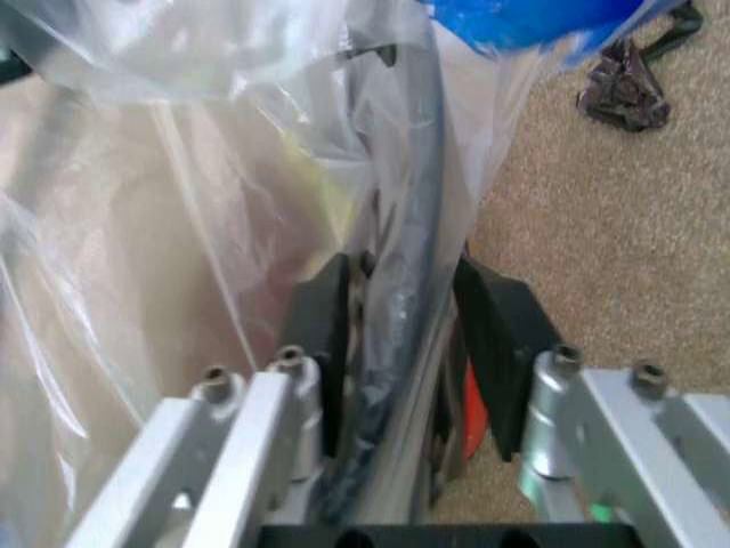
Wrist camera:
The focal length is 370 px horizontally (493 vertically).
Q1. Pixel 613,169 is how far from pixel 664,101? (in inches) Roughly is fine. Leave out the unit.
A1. 2

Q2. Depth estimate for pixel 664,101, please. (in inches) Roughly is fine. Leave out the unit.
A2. 11

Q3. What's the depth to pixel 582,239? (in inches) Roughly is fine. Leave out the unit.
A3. 12

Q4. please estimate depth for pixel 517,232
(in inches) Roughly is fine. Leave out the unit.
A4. 13

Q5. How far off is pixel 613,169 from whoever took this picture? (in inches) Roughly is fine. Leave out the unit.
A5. 12

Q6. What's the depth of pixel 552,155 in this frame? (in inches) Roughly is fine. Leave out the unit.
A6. 12

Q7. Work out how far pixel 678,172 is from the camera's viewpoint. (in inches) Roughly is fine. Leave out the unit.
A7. 11

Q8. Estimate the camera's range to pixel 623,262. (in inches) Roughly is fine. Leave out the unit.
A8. 11

